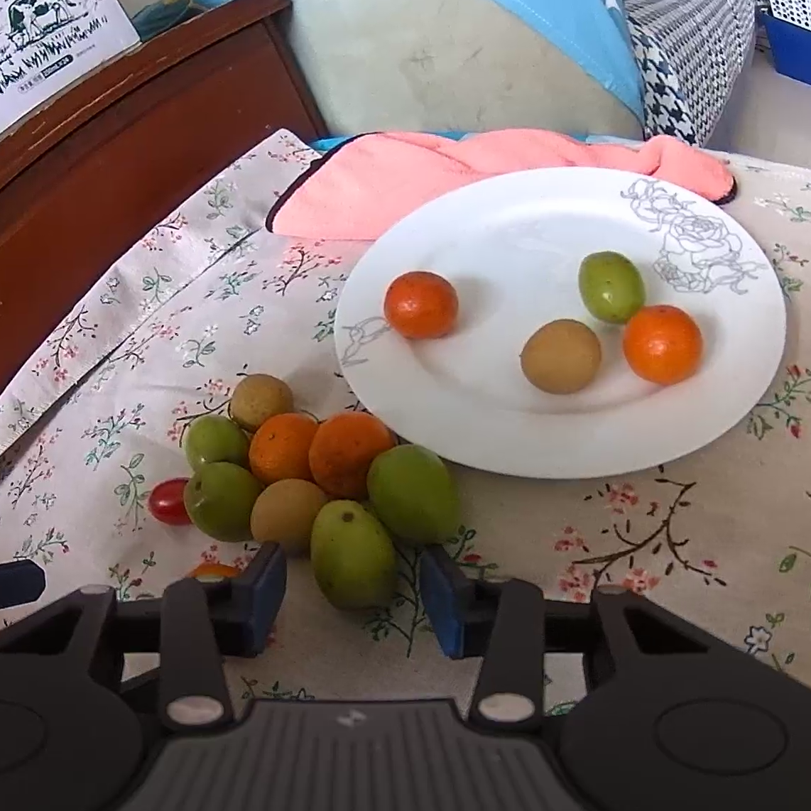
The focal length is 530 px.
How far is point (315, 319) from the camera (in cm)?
28.0
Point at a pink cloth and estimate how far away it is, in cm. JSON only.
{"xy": [428, 165], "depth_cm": 29.9}
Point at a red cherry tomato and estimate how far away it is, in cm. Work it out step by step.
Location: (168, 502)
Edges: (166, 481), (169, 525)
Apparent span = √((169 - 166)² + (525 - 481)²) = 44 px
Physical span ≈ 1.9 cm
Depth = focal length · physical span / apparent span = 530 · 1.9 / 44 = 22.9 cm
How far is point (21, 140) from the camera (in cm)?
27.8
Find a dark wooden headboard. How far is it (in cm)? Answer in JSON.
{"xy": [72, 188], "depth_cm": 33.2}
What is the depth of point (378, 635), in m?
0.162
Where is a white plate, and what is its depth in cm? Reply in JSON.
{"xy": [499, 437], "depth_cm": 17.7}
